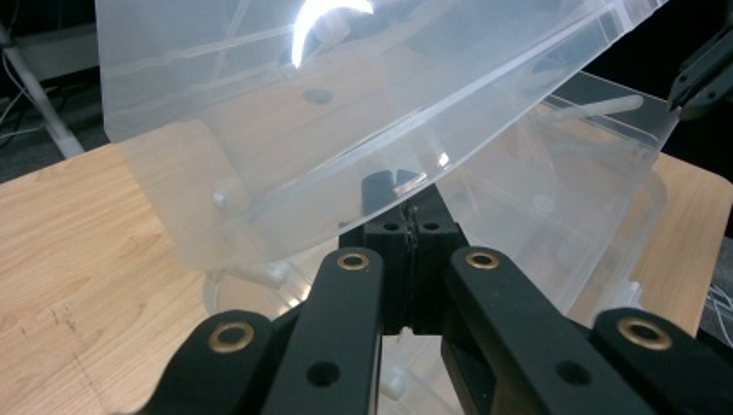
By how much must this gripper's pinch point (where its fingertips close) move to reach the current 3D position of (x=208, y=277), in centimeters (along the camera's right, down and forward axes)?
(-14.4, 5.2, 20.4)

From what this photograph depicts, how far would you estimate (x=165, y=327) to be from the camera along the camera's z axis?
29.6 cm

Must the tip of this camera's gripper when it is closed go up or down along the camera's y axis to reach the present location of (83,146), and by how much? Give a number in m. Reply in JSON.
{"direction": "up", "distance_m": 0.249}

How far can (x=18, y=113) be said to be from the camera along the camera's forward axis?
1.559 meters

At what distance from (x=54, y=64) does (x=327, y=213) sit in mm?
1722

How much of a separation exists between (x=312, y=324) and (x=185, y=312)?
0.291 metres

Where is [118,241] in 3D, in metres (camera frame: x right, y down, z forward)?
(-0.235, 0.032, 0.354)

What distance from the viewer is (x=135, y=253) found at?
345 mm

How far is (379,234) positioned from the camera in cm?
8.7

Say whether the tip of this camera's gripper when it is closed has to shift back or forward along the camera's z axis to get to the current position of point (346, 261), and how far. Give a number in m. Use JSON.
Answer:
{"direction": "back", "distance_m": 0.034}

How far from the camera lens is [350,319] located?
6.1 centimetres

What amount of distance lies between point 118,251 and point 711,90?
1.473ft

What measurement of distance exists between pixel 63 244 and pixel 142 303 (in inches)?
4.45

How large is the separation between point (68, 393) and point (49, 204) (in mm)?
215

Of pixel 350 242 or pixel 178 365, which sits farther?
pixel 350 242

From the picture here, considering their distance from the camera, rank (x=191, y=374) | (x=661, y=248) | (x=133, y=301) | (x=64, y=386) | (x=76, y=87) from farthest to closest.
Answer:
(x=76, y=87) > (x=661, y=248) > (x=133, y=301) > (x=64, y=386) > (x=191, y=374)

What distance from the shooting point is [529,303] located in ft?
0.209

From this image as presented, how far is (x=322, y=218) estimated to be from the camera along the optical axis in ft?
0.330

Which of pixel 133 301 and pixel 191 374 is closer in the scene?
pixel 191 374

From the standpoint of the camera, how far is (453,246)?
8.6 cm

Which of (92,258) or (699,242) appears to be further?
(699,242)

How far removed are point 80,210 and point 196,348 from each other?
417mm

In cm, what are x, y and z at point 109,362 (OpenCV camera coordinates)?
(-19.0, 11.4, 27.5)

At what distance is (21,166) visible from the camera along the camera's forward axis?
1349 mm

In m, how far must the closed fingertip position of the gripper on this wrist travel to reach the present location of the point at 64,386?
0.292

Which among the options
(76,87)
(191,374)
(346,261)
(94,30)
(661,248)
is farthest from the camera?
(76,87)

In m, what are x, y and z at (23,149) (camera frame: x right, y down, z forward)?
(-1.302, -0.221, 1.413)
